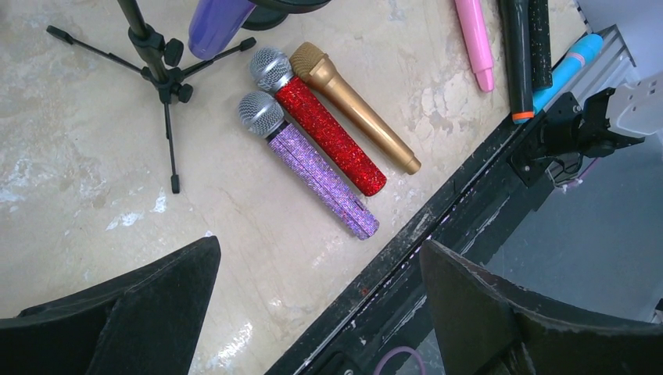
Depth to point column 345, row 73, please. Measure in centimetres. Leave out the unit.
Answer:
47.9
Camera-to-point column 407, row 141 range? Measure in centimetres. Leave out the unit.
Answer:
51.4
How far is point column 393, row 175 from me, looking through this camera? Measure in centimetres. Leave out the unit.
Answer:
50.6
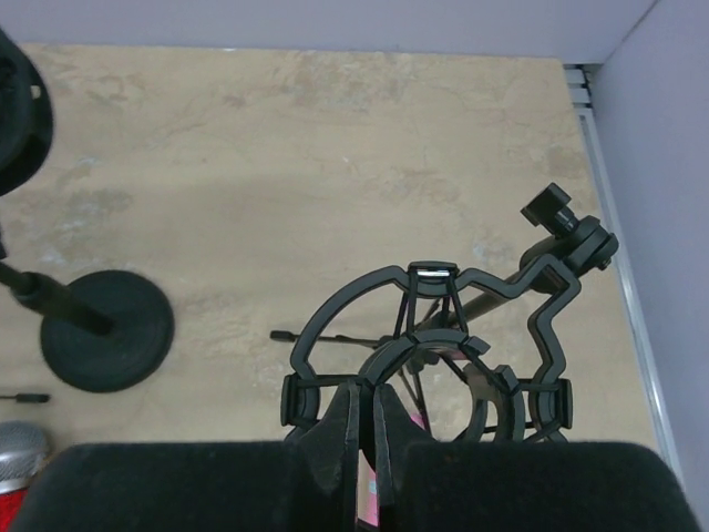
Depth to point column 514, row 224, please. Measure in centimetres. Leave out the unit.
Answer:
52.0
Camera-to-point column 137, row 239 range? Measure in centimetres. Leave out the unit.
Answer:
46.9
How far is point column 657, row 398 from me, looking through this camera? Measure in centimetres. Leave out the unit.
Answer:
49.9
